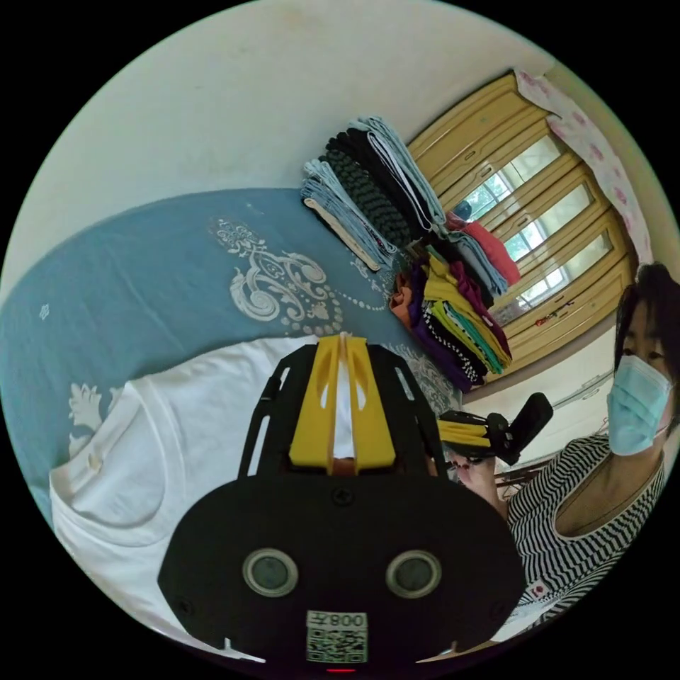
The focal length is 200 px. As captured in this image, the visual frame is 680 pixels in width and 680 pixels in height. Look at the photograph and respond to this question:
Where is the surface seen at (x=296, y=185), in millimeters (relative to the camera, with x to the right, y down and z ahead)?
(-149, -514, 507)

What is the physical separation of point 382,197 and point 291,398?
524 mm

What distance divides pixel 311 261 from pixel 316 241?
93mm

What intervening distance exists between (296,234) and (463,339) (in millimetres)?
482

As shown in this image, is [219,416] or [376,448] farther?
[219,416]

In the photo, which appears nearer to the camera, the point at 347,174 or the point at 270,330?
the point at 270,330

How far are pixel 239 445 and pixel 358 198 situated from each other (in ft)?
1.801

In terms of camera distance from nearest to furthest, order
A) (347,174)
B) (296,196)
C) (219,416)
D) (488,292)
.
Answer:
(219,416)
(347,174)
(296,196)
(488,292)

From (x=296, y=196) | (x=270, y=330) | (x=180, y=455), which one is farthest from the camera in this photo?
(x=296, y=196)

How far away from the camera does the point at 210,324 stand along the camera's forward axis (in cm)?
21.0

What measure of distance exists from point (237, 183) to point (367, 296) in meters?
0.431

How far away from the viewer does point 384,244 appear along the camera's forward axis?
479 mm

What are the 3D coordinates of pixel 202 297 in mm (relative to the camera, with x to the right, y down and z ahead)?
(-180, -62, 215)

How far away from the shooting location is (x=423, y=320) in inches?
18.18

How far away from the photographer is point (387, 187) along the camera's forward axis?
389 millimetres

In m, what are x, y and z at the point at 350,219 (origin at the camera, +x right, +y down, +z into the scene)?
(0.019, -0.325, 0.450)

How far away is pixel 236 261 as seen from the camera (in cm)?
27.1

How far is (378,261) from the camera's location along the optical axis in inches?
19.92

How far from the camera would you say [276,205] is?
0.412 m

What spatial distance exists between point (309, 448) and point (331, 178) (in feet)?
1.940

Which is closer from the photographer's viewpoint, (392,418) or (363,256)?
(392,418)

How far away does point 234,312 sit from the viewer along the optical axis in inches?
9.35

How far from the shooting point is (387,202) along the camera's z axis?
412 mm
